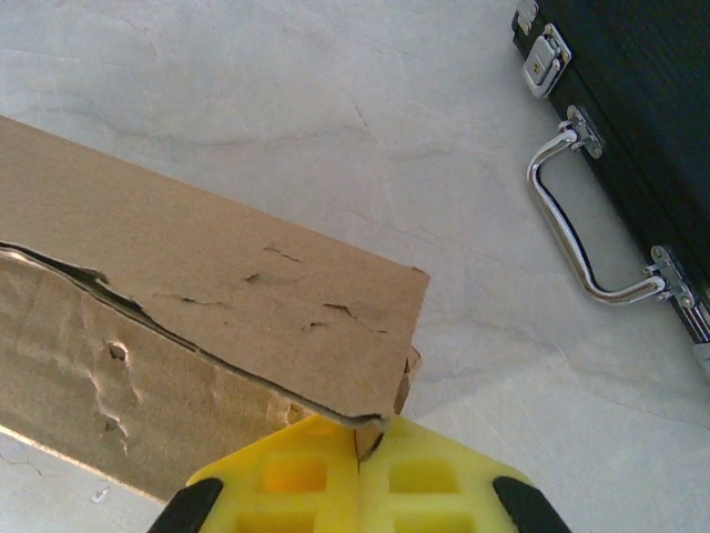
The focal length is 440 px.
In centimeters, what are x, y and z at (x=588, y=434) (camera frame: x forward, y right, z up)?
(23.6, 13.0, -9.1)

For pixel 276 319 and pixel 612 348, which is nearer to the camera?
pixel 276 319

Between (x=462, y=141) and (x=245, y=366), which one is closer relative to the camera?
(x=245, y=366)

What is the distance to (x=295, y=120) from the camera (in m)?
0.30

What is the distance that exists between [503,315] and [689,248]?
3.81 inches

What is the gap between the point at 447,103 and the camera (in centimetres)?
29.6

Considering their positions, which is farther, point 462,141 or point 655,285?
point 462,141

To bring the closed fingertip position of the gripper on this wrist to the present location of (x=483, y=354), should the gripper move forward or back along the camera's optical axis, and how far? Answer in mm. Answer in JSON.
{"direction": "forward", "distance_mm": 158}

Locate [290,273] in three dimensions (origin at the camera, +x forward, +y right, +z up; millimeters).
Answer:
(86, -12, -1)

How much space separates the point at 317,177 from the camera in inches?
11.31

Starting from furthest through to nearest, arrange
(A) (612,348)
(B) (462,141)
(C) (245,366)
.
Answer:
(B) (462,141), (A) (612,348), (C) (245,366)

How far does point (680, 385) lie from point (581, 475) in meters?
0.08

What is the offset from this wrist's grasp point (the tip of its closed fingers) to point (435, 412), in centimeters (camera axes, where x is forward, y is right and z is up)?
(15.1, 4.7, -4.6)

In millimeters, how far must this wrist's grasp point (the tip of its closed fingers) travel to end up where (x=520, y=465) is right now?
183

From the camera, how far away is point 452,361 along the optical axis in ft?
0.82

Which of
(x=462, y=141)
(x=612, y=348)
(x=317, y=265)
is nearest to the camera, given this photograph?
(x=317, y=265)

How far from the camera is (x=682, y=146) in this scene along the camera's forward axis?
0.21 m

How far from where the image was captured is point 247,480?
0.06 m

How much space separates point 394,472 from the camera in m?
0.07

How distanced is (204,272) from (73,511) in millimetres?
245

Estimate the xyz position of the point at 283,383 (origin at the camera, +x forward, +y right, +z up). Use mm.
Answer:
(66, -10, -18)

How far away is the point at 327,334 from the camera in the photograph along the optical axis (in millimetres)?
75

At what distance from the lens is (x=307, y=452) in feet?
0.24

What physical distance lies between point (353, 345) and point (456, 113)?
0.851 ft

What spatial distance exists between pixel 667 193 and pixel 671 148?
0.02 m

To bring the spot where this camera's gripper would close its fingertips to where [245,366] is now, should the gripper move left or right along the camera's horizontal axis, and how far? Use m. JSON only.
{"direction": "left", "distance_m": 0.018}

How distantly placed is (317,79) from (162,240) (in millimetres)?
255
